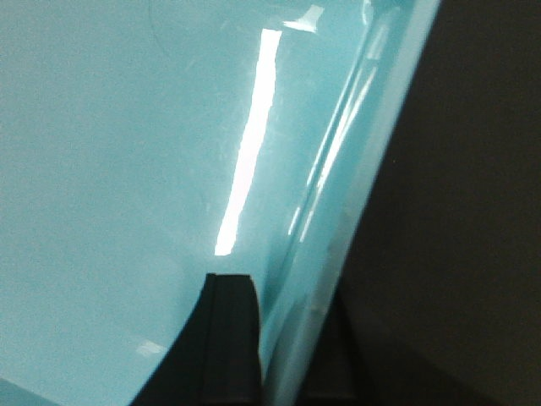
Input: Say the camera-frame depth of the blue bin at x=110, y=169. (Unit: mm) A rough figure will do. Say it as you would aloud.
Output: one hundred seventy millimetres
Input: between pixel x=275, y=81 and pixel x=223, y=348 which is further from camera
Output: pixel x=275, y=81
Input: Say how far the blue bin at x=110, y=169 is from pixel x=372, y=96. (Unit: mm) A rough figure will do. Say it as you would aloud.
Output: one hundred seven millimetres
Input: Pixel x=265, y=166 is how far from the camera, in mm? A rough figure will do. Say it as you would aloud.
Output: one hundred sixty-five millimetres
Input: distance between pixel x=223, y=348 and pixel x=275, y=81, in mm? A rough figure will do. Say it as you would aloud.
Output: one hundred eleven millimetres
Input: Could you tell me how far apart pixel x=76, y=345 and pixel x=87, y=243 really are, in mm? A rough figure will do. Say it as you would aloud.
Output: forty-five millimetres
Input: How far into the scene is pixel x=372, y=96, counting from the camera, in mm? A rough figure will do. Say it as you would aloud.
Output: one hundred fifty-eight millimetres
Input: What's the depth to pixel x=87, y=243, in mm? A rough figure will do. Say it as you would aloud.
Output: one hundred seventy-six millimetres
